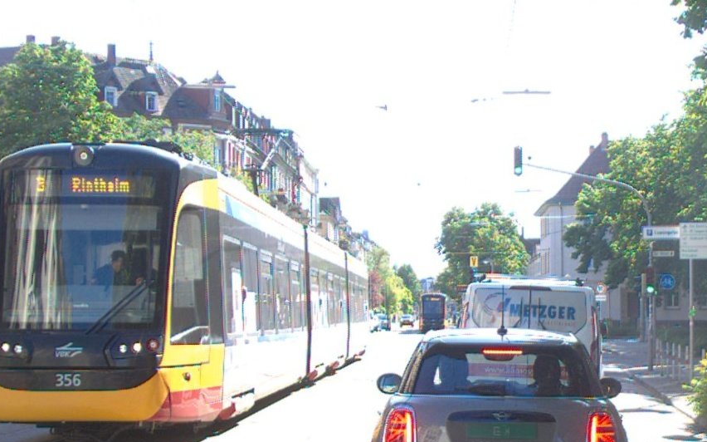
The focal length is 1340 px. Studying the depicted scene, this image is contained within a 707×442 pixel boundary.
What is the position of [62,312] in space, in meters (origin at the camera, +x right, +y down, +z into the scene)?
(-3.32, 1.02, 15.96)

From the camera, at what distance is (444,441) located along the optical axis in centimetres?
823

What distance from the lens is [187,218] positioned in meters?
16.2

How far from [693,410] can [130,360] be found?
38.6ft

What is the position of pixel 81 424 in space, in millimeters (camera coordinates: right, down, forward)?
(-3160, 2275, 16113)

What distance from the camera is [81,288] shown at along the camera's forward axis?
16333mm

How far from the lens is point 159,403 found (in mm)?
15562

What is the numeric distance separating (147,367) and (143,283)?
5.13 feet

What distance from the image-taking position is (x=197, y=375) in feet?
53.5

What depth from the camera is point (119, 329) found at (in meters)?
15.7

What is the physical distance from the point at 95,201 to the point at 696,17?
8.48 m

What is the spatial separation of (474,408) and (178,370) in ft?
26.6

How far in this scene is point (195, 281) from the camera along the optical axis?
1708 centimetres

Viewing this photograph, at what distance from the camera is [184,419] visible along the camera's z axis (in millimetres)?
16661

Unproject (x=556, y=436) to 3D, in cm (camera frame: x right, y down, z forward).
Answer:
(126, 127, 822)

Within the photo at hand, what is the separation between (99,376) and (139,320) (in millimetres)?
800

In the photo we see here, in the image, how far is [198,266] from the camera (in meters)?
17.1
